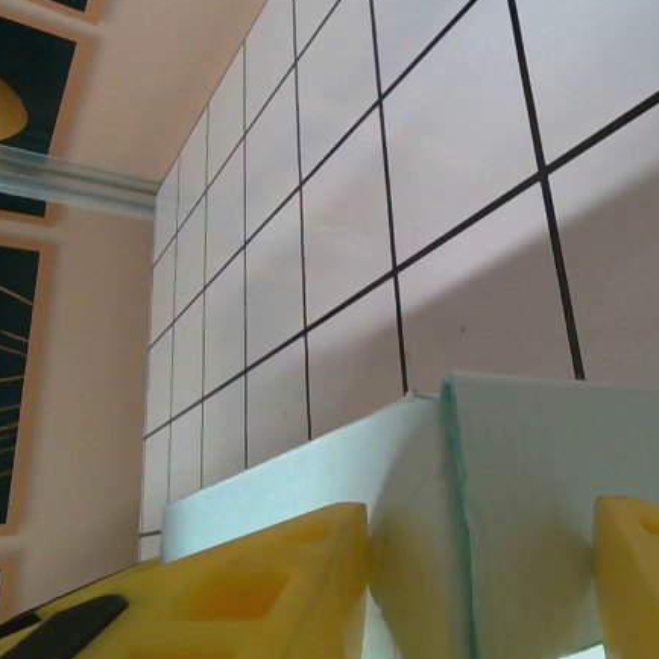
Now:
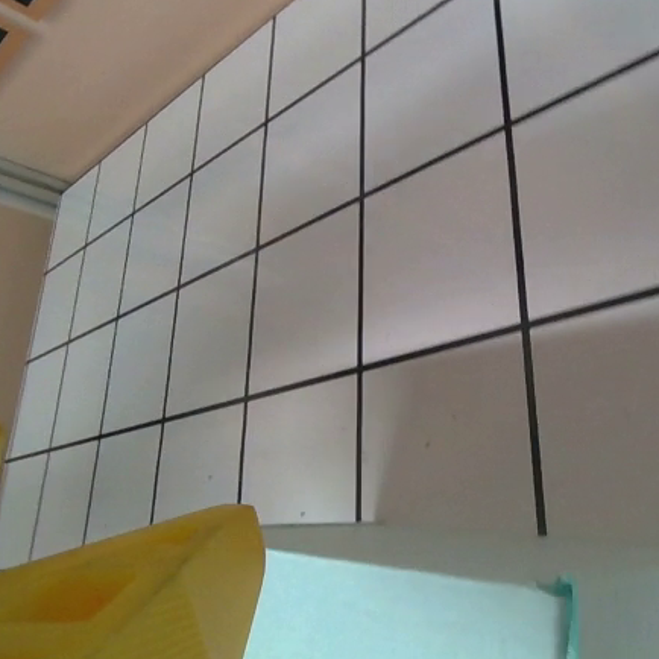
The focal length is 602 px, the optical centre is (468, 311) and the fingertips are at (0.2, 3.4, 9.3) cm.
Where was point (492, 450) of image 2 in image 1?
[524, 316]
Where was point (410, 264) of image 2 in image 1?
[429, 150]
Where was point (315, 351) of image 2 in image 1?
[356, 267]
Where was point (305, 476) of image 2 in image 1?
[360, 391]
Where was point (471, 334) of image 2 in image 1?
[490, 201]
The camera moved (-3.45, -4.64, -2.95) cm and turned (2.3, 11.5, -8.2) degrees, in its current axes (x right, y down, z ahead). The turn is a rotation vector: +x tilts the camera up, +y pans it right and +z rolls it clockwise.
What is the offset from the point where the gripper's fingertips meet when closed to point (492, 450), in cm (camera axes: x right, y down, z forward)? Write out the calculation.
Same point in image 1: (524, 316)
Lens distortion: small
Corrected for the turn = (524, 316) rotated by (-2.3, -11.5, 8.2) degrees = (400, 340)
Disparity in y = 340 - 450 = -110 px
Pixels from centre = 340 - 311 = 29 px
Depth = (focal length × move down - pixels from centre × move ahead) / disparity = (602 × (-4.64) - 29 × (-2.95)) / (-110) = (-2793.28 - (-85.55)) / (-110) = -2707.73 / (-110) = 24.6 cm
Right of the camera = (x - centre x) × depth / focal length = (492 - 468) × 24.6 / 602 = 1.0 cm
Down from the camera = (y - centre y) × depth / focal length = (450 - 311) × 24.6 / 602 = 5.7 cm
Offset = (right, down, depth) - fingertips = (1.0, 5.7, 24.6) - (0.2, 3.4, 9.3) = (0.8, 2.3, 15.3) cm
Would closing now pinch that exact spot? no
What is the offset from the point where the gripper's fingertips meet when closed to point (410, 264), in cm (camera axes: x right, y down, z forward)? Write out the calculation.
Same point in image 1: (429, 150)
Lens distortion: small
Corrected for the turn = (429, 150) rotated by (-2.3, -11.5, 8.2) degrees = (328, 158)
Disparity in y = 158 - 264 = -106 px
Pixels from centre = 158 - 311 = -153 px
Depth = (focal length × move down - pixels from centre × move ahead) / disparity = (602 × (-4.64) - (-153) × (-2.95)) / (-106) = (-2793.28 - 451.35) / (-106) = -3244.63 / (-106) = 30.6 cm
Right of the camera = (x - centre x) × depth / focal length = (410 - 468) × 30.6 / 602 = -2.9 cm
Down from the camera = (y - centre y) × depth / focal length = (264 - 311) × 30.6 / 602 = -2.4 cm
Offset = (right, down, depth) - fingertips = (-2.9, -2.4, 30.6) - (0.2, 3.4, 9.3) = (-3.1, -5.8, 21.3) cm
Would closing now pinch that exact spot? no
